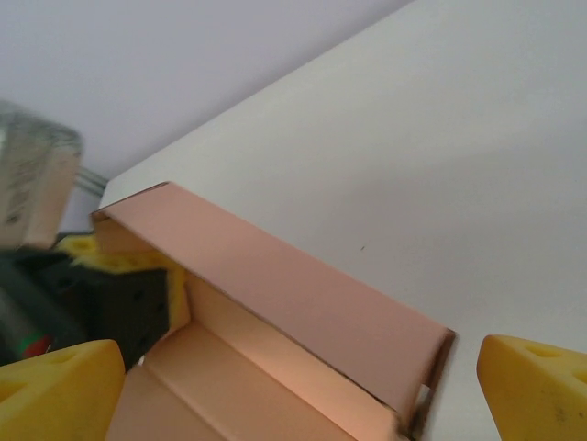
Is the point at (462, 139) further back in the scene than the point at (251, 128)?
no

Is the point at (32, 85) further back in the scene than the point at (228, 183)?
yes

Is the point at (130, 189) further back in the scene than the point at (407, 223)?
yes

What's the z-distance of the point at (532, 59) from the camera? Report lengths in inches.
12.1

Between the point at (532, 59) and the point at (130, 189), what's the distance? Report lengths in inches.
25.2

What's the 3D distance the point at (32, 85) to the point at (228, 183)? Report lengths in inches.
15.9

